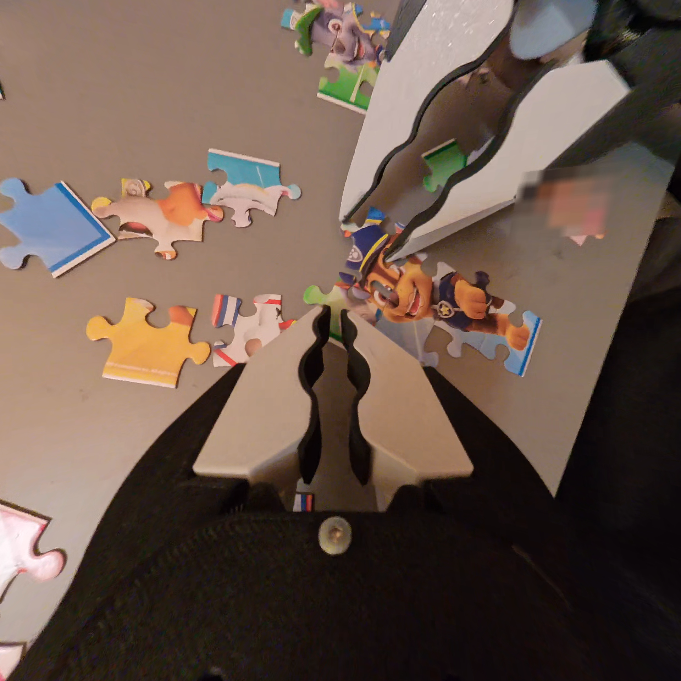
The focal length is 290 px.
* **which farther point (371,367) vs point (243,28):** point (243,28)
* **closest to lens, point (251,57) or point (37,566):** point (37,566)
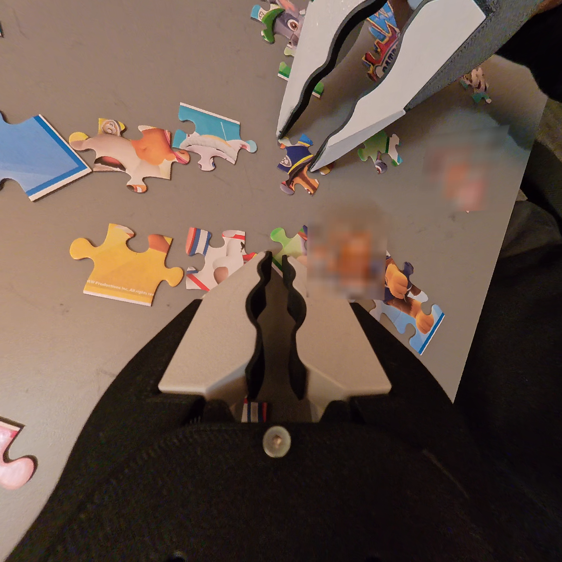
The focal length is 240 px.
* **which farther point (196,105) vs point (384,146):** point (384,146)
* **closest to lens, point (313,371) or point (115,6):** point (313,371)
